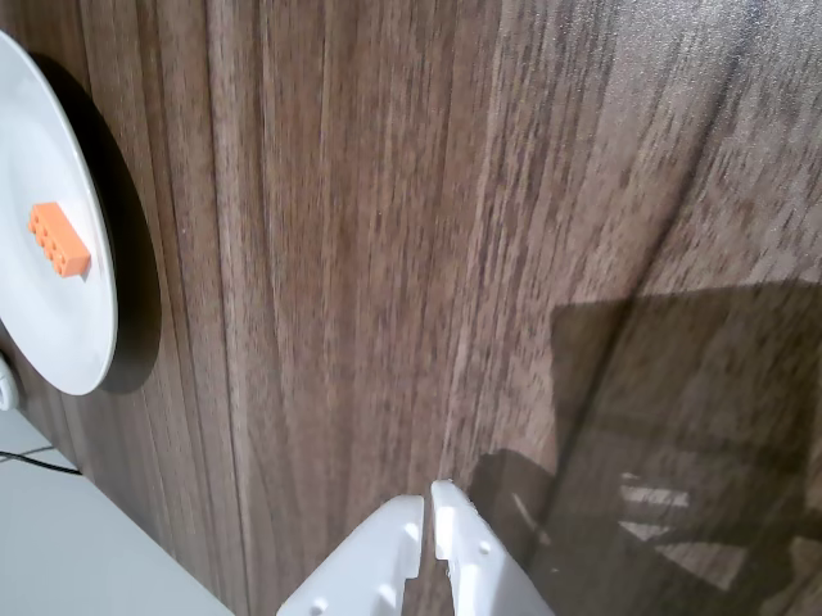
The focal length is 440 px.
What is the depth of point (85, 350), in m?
0.252
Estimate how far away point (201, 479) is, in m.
0.250
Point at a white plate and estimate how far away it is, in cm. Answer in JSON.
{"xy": [52, 143], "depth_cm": 21.4}
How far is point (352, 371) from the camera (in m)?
0.153
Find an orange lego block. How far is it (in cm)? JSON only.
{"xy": [59, 240], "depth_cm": 22.2}
